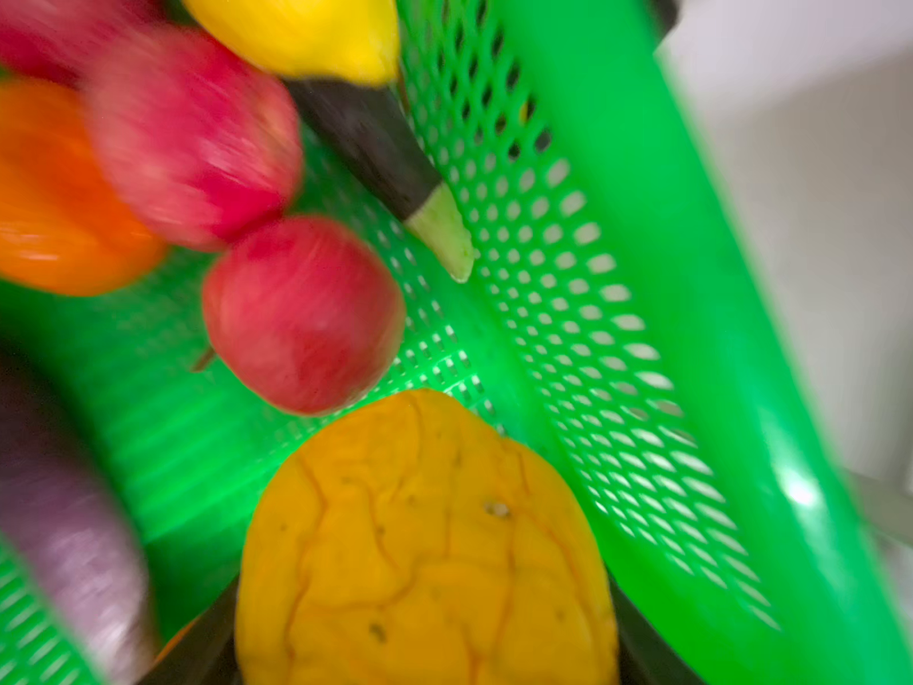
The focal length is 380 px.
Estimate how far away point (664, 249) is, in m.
0.075
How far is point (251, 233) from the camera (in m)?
0.116
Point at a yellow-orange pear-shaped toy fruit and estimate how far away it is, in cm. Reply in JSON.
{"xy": [421, 511], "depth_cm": 6.2}
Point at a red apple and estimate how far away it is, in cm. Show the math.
Location: (301, 315)
Opposite edges: (238, 378), (370, 250)
Apparent size = sqrt((370 - 238)^2 + (378 - 250)^2) = 184 px
Physical size ≈ 5.3 cm
Distance = focal length * physical size / apparent size = 380 * 5.3 / 184 = 10.9 cm
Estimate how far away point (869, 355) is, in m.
0.173
